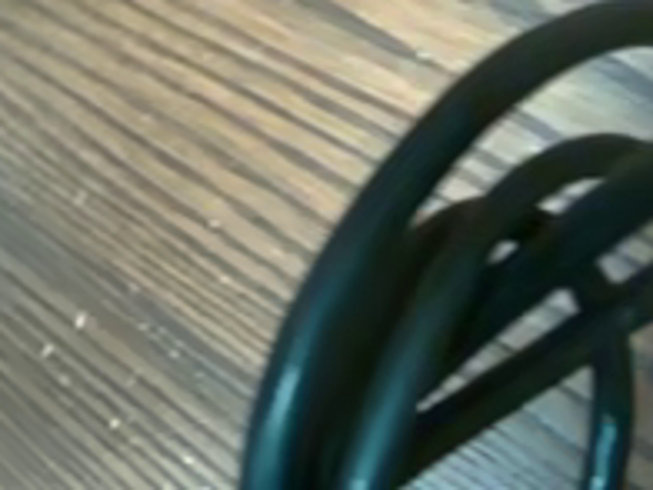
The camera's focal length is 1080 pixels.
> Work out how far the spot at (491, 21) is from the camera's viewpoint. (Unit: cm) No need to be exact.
16 cm
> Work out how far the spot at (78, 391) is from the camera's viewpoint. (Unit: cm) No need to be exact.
20 cm
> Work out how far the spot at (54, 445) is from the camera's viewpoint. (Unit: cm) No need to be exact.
20 cm
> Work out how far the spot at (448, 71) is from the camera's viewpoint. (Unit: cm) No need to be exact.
16 cm
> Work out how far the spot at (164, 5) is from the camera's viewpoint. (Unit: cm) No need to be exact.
18 cm
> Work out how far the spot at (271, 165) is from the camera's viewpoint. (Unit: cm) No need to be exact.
18 cm
